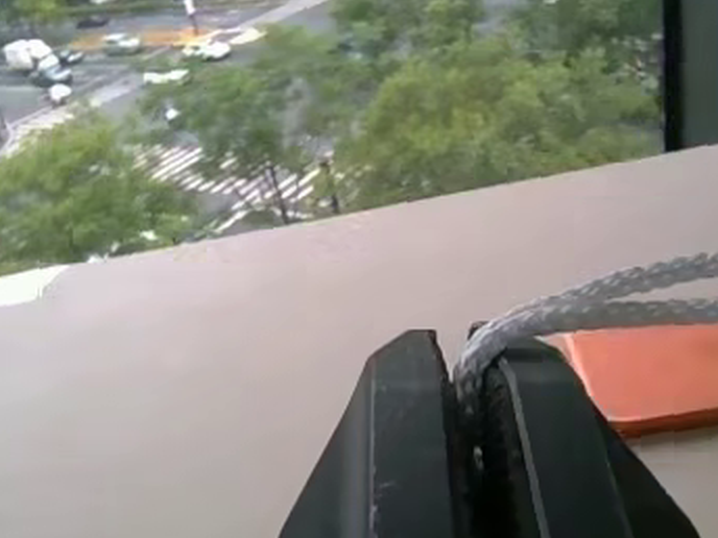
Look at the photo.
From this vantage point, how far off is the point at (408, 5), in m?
Somewhere near 1.072 m.
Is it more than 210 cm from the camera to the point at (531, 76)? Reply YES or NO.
NO
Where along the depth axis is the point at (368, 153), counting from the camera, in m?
Around 1.179 m.
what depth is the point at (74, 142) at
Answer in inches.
It's roughly 44.4 in from the lens.
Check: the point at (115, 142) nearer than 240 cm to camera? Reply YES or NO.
YES
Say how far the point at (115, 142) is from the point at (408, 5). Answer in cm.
My estimate is 43.2 cm.
